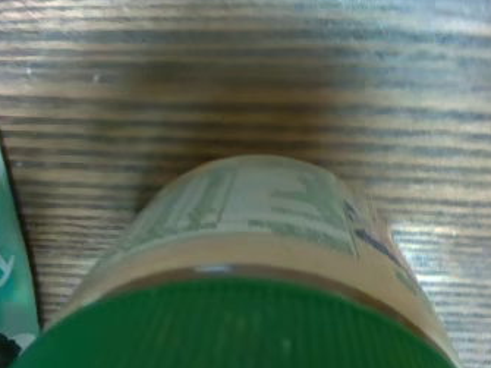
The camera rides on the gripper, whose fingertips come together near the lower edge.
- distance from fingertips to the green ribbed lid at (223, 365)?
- around 5.0 centimeters
